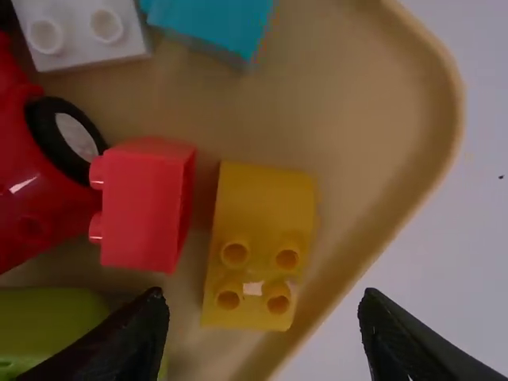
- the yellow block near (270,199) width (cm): 3.0
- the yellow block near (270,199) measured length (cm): 5.6
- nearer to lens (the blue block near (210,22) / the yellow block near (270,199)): blue block
